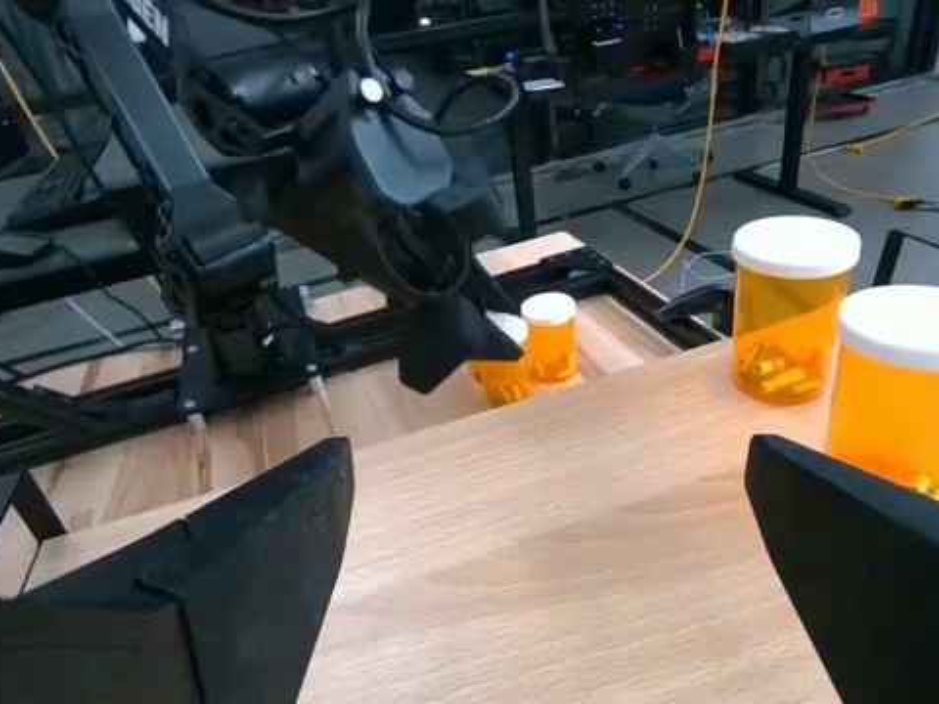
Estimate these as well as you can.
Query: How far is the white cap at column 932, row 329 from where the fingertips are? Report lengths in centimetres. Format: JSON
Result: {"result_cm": 13.5}
